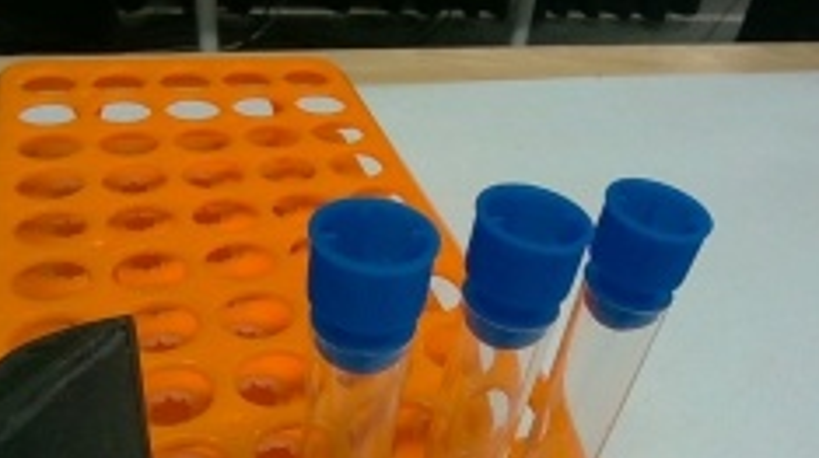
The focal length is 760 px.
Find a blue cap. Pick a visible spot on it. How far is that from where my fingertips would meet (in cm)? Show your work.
Where the fingertips would meet: pixel (513, 370), depth ≈ 11.4 cm
Blue cap: pixel (372, 239), depth ≈ 9.6 cm
Forward = object depth - fingertip depth = 9.6 - 11.4 = -1.8 cm
Right of the fingertips ≈ -1.9 cm
Down from the fingertips ≈ -1.8 cm
Straight-line distance = √(forward² + right² + down²) = √((-1.8)² + (-1.9)² + (-1.8)²) = 3.2 cm
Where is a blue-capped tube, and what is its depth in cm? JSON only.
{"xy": [652, 232], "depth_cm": 10.8}
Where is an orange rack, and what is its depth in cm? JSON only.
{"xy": [166, 162], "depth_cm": 23.4}
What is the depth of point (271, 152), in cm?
24.8
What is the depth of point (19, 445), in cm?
6.4
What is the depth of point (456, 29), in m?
2.23
